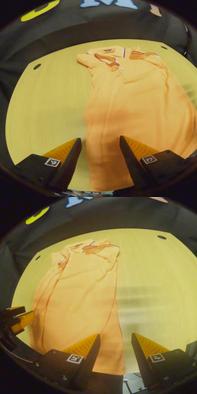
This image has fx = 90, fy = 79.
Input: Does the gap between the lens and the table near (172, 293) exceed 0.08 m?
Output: yes
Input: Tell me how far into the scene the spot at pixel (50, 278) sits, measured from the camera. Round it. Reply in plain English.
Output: Looking through the camera, the spot at pixel (50, 278) is about 0.30 m away.
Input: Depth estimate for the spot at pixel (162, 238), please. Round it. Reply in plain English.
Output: The photo places the spot at pixel (162, 238) at a depth of 0.27 m.
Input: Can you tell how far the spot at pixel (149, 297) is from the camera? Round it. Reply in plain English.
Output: The spot at pixel (149, 297) has a depth from the camera of 0.18 m.
